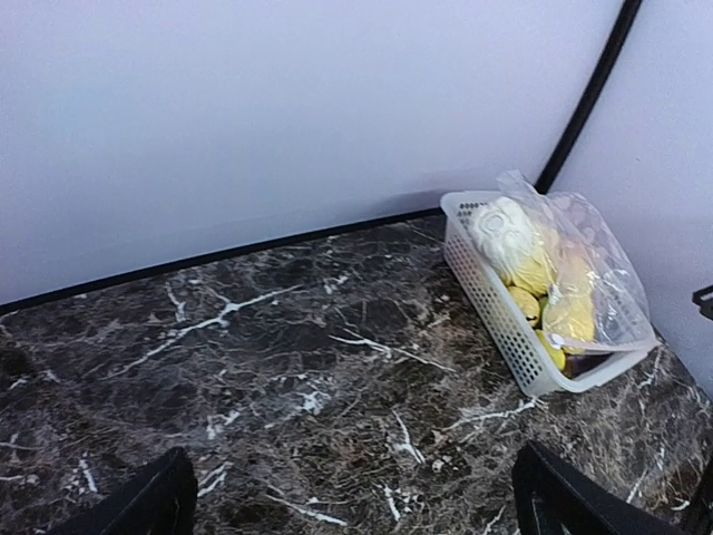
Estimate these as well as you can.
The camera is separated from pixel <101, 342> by 15.7 inches.
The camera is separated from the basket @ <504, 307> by 18.2 inches.
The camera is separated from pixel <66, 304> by 16.4 inches.
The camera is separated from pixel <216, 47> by 13.8 inches.
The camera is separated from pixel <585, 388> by 14.3 inches.
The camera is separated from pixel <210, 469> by 13.2 inches.
